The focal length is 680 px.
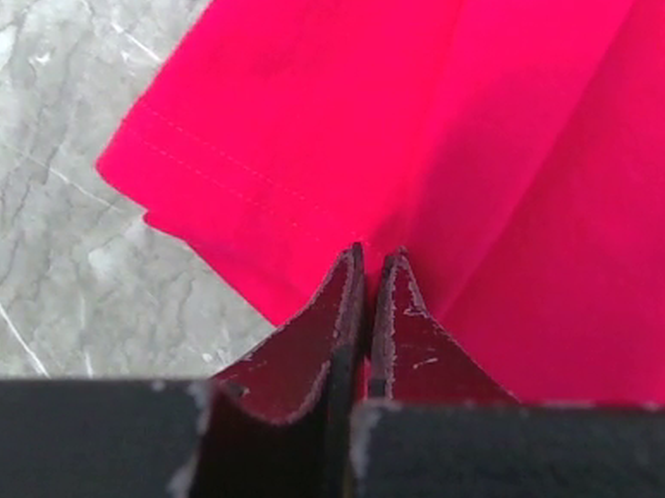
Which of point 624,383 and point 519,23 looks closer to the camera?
point 519,23

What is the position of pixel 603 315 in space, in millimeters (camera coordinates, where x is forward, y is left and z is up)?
(166, -69, -17)

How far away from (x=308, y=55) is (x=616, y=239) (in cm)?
8.9

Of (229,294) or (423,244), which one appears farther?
(229,294)

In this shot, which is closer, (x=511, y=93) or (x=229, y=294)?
(x=511, y=93)

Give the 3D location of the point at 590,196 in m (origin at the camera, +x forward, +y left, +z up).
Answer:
(0.161, -0.064, 0.013)

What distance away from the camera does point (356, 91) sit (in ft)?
0.54

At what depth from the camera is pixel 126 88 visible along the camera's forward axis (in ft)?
0.60

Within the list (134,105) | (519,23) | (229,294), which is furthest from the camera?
(229,294)

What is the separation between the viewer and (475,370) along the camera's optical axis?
8.6cm

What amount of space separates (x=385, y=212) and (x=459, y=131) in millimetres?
28

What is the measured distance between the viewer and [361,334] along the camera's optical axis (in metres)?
0.10

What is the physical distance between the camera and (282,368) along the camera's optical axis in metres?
0.09

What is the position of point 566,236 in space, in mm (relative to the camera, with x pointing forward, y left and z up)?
(164, -59, 3)

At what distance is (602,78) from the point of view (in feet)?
0.50

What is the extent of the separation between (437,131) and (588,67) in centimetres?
3.9

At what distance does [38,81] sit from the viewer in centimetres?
18.8

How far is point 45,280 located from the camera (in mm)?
200

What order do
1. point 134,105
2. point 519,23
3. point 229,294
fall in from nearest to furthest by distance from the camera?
point 519,23 < point 134,105 < point 229,294

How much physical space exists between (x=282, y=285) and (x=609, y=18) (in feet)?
0.34

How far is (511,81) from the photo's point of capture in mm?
150

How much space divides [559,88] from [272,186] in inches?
2.92

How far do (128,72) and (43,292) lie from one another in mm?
68
